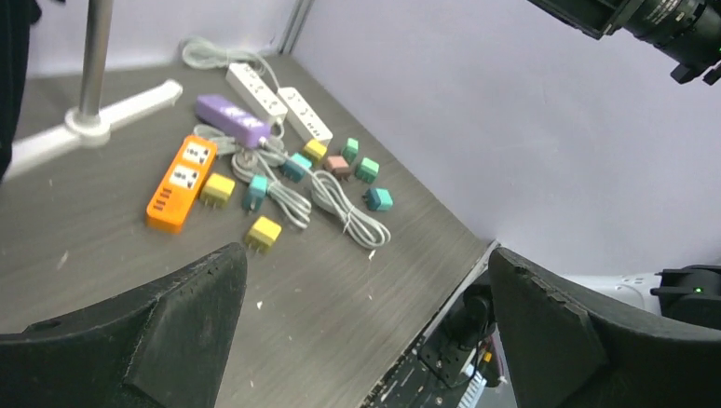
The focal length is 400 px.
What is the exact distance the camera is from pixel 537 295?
0.329ft

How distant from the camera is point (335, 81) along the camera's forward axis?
1.012 meters

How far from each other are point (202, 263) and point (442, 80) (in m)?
0.822

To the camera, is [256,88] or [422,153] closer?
[256,88]

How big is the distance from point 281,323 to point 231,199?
0.221m

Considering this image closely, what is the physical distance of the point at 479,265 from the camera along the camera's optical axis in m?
0.840

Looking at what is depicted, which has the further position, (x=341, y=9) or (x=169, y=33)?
(x=341, y=9)

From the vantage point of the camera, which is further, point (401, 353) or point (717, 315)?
point (401, 353)

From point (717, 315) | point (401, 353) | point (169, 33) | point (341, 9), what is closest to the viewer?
point (717, 315)

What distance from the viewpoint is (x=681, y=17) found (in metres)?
0.346

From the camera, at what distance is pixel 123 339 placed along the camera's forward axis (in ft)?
0.247

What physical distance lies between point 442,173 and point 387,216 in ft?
0.685

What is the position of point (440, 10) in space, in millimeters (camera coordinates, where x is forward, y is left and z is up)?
(808, -163, 394)

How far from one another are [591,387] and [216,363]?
3.88 inches

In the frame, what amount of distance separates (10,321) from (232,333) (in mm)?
446

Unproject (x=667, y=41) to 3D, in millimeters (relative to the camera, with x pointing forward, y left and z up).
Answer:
(366, -290, 153)

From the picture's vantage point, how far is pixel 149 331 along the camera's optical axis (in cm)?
8.4

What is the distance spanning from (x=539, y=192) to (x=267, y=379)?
632 millimetres

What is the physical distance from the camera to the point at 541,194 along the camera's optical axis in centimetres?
82.2

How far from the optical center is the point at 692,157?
2.136 feet

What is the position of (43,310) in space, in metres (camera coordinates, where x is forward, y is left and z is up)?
(0.447, 0.347, -0.117)

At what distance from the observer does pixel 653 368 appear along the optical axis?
2.33 inches

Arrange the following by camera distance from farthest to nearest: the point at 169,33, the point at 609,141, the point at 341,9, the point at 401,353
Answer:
the point at 341,9 → the point at 169,33 → the point at 609,141 → the point at 401,353
